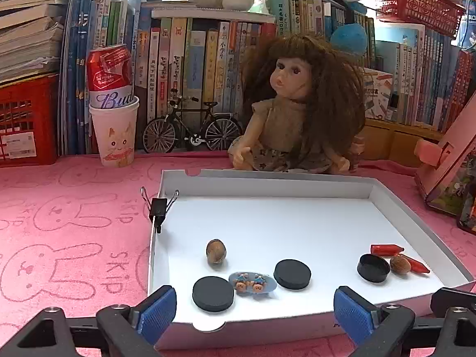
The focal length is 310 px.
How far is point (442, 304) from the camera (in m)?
0.159
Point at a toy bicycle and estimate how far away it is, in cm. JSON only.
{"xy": [221, 128], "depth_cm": 51.1}
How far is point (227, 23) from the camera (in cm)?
44.3
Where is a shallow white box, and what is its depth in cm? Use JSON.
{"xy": [321, 221], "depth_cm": 37.1}
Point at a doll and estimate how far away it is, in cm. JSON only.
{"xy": [303, 99], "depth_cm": 41.8}
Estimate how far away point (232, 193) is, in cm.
39.1
